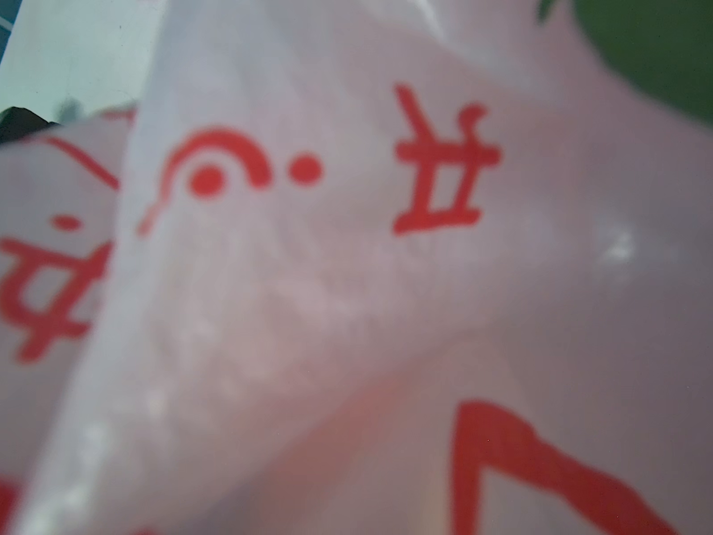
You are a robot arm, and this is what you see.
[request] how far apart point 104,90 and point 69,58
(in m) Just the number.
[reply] 0.056
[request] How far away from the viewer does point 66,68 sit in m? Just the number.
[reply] 0.235
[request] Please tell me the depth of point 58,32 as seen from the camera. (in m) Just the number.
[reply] 0.243
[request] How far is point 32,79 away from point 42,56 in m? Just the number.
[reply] 0.019
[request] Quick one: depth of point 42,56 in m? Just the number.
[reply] 0.248
